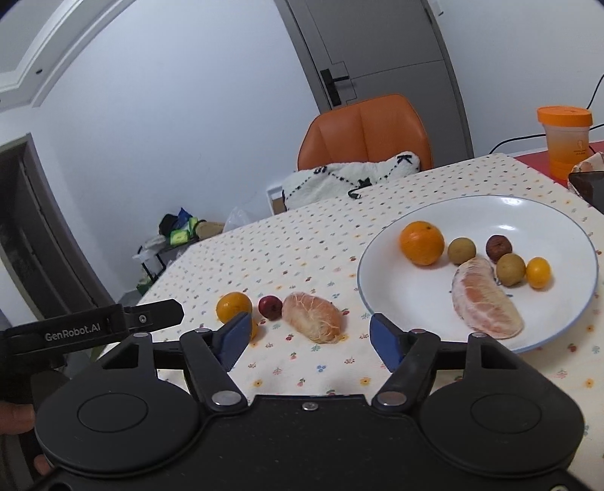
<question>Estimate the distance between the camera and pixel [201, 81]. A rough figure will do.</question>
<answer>Around 1488 mm.</answer>
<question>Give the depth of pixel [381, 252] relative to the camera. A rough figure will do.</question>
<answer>Around 258 mm.</answer>
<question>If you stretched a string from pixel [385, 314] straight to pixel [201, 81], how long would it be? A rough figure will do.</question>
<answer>Around 1875 mm.</answer>
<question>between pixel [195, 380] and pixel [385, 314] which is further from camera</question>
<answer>Pixel [385, 314].</answer>
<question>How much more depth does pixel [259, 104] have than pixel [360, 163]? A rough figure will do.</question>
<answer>Around 695 mm.</answer>
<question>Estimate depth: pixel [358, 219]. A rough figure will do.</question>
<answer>Around 417 mm.</answer>
